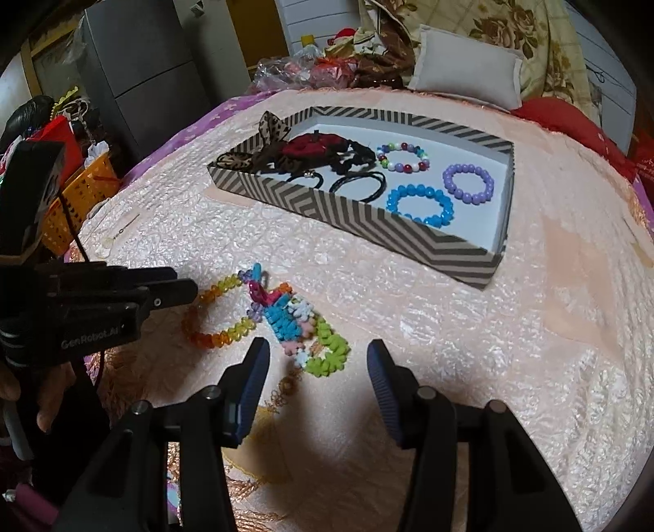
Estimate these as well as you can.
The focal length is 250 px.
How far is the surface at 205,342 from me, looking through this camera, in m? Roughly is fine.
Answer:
0.16 metres
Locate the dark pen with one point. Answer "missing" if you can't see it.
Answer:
missing
